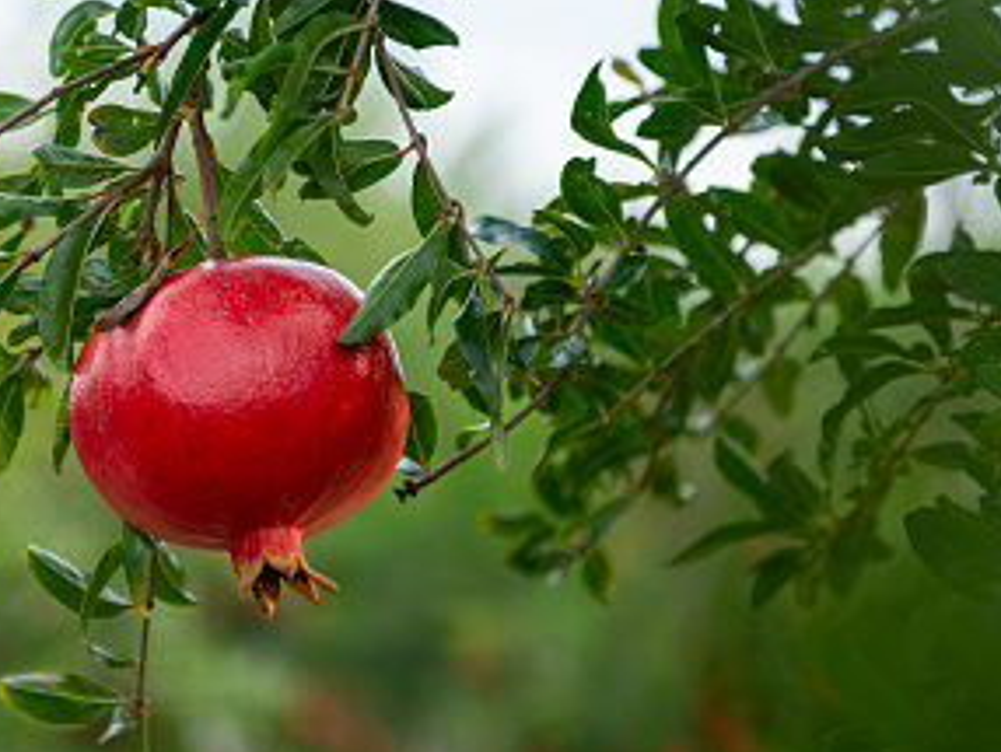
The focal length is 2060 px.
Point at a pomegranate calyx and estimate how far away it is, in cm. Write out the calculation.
Position in the image: (278, 568)
Edges: (232, 547), (337, 589)
Size in pixels = sqrt((337 - 232)**2 + (589 - 547)**2) = 113 px
Real size ~ 3.2 cm
Depth = focal length * real size / size in pixels = 2060 * 3.2 / 113 = 58.3 cm
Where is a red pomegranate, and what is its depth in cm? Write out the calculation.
Position in the image: (243, 414)
Edges: (71, 389), (400, 438)
Size in pixels = sqrt((400 - 71)**2 + (438 - 389)**2) = 333 px
Real size ~ 9.1 cm
Depth = focal length * real size / size in pixels = 2060 * 9.1 / 333 = 56.3 cm
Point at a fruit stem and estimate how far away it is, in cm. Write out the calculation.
Position in the image: (204, 169)
Edges: (194, 82), (218, 257)
Size in pixels = sqrt((218 - 194)**2 + (257 - 82)**2) = 177 px
Real size ~ 5.1 cm
Depth = focal length * real size / size in pixels = 2060 * 5.1 / 177 = 59.4 cm
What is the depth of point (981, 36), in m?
0.620
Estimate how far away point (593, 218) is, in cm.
70.6
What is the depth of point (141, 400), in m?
0.564
